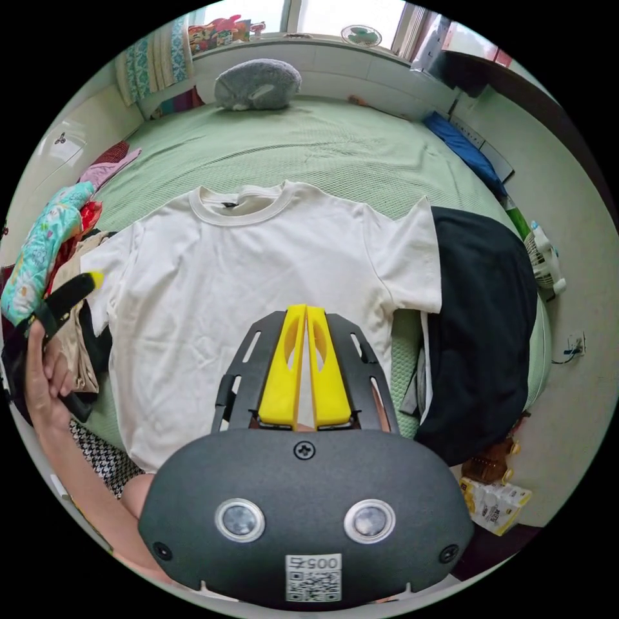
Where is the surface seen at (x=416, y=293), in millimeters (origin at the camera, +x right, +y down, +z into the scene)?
(137, -26, 211)

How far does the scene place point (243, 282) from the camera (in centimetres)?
24.8

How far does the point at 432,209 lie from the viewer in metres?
0.21

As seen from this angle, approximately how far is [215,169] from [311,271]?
1.205 ft

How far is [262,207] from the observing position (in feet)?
0.91

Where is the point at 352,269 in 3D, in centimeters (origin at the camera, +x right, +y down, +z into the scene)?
(6.1, -6.5, 26.1)

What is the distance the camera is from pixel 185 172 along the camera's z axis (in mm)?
306

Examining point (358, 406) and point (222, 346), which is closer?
point (358, 406)

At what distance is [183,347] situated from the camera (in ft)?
0.72

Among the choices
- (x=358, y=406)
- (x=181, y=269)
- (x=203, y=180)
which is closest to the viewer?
(x=358, y=406)

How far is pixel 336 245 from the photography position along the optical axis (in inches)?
10.66

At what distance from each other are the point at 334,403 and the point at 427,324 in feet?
0.70

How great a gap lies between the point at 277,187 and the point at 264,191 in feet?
0.12

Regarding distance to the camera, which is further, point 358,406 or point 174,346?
point 174,346

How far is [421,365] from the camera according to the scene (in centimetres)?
21.8

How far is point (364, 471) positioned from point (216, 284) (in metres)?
0.27

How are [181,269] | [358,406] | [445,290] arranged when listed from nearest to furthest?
[358,406]
[445,290]
[181,269]

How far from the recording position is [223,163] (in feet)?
1.05

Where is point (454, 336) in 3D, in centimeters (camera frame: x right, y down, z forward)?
(17.2, 2.8, 17.5)

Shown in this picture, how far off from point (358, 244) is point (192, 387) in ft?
1.10

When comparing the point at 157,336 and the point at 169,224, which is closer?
the point at 157,336

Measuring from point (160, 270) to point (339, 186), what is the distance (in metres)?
0.38

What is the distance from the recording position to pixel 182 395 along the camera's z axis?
0.670 feet
